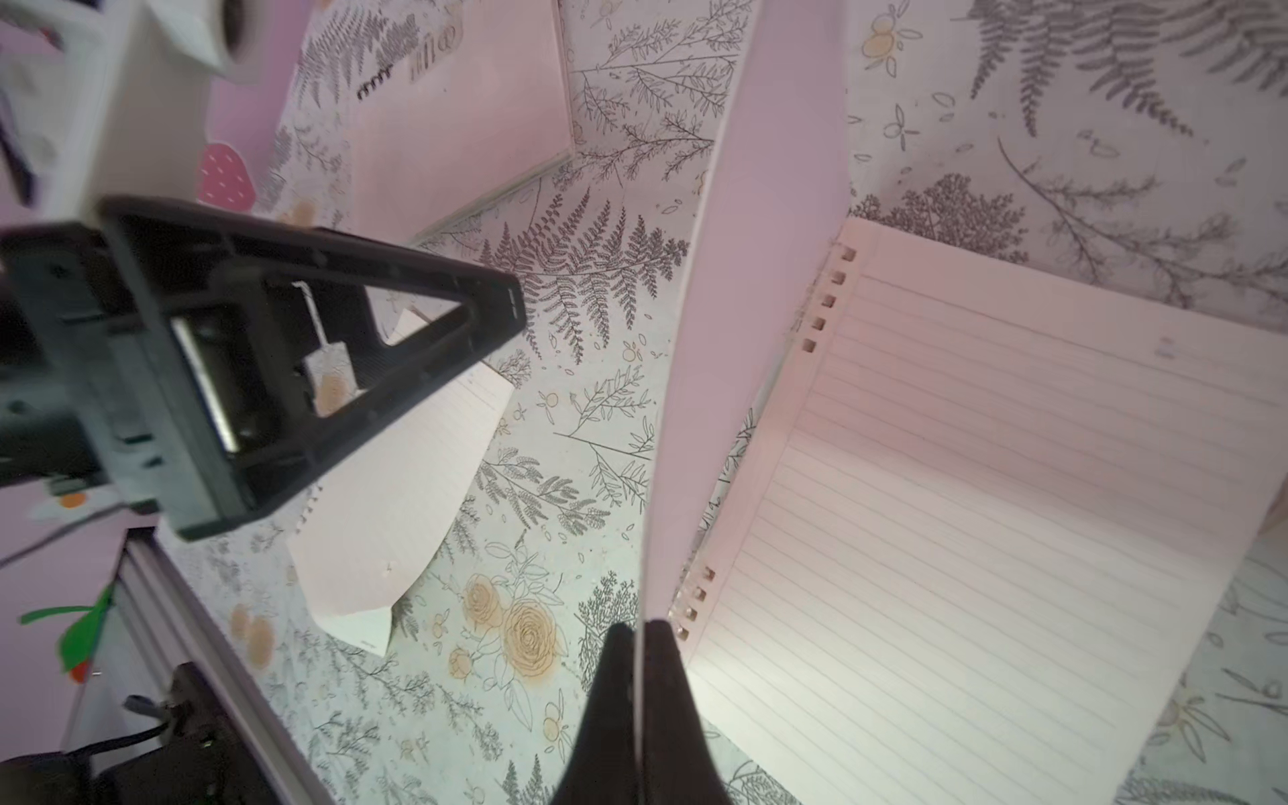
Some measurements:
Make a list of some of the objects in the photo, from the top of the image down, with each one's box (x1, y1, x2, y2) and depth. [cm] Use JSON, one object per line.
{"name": "white lined paper", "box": [684, 222, 1288, 805], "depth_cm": 17.2}
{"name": "white lined paper", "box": [287, 362, 513, 656], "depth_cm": 33.3}

